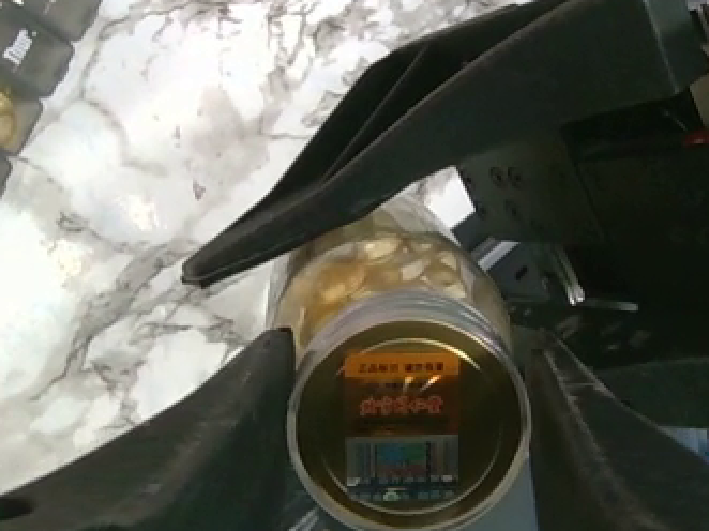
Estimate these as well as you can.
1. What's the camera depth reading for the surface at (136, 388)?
The camera is separated from the surface at (136, 388) by 16.7 inches.
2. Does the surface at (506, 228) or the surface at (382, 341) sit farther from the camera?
Measured from the camera, the farther of the surface at (506, 228) and the surface at (382, 341) is the surface at (506, 228).
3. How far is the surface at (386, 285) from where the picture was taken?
The picture puts the surface at (386, 285) at a depth of 5.9 inches.
